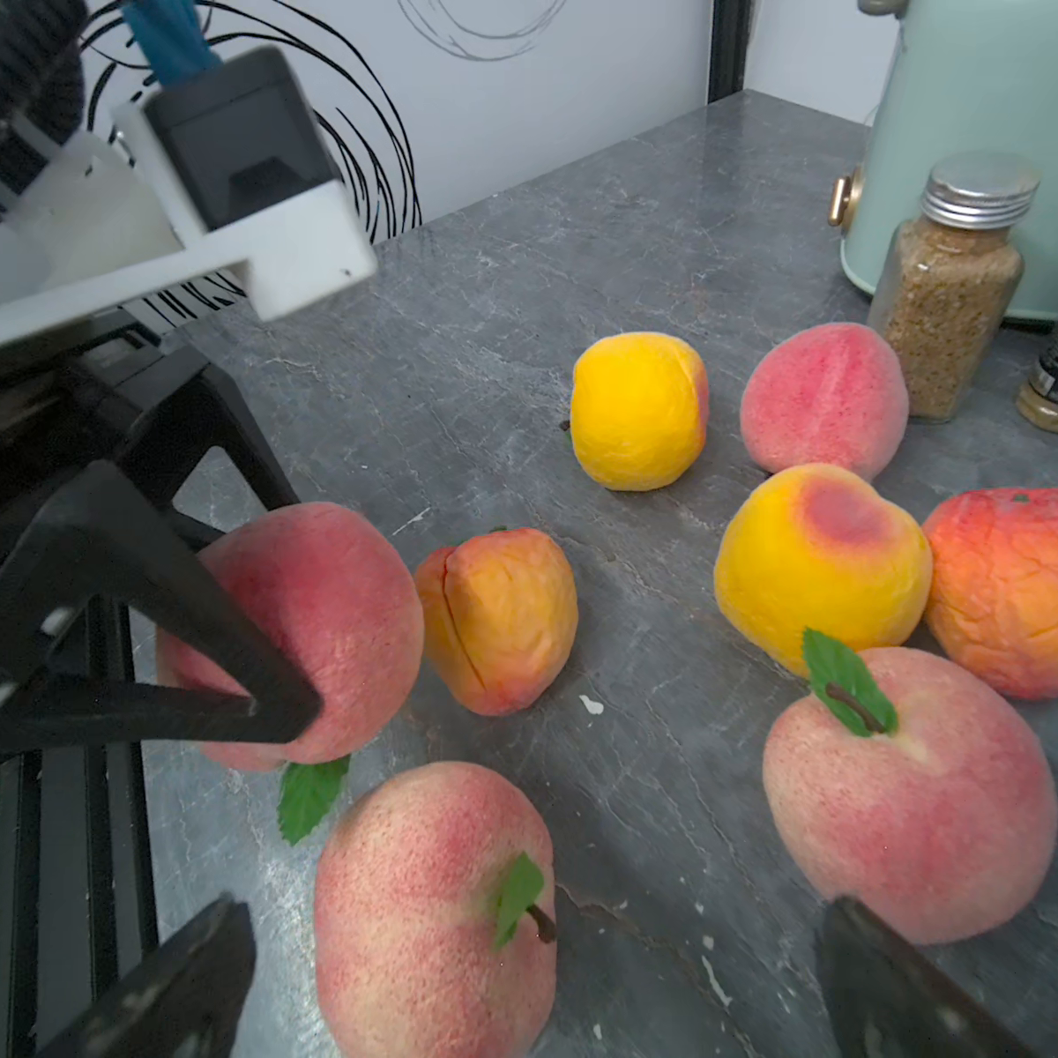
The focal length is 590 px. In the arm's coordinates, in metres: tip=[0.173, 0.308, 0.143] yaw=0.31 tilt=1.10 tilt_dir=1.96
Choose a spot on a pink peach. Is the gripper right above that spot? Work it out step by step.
Pink peach: at (440, 906)
Where the gripper would land: (602, 933)
Error right in the picture ≈ -0.038 m
Error up in the picture ≈ 0.001 m
Picture right, in the arm's axes = (cos(yaw), sin(yaw)) = (cos(0.31), sin(0.31)) = (0.952, 0.305)
Picture up, in the arm's axes = (-sin(yaw), cos(yaw)) = (-0.305, 0.952)
Move = error right · picture right + error up · picture up = -0.038 · (0.952, 0.305) + 0.001 · (-0.305, 0.952) = (-0.036, -0.011) m
Target = tip + move = (0.173, 0.308) + (-0.036, -0.011) = (0.137, 0.297) m
Length of the move = √((-0.036)² + (-0.011)²) = 0.038 m
Lined up (within 0.02 m)? 0.038 ≥ 0.02, so no
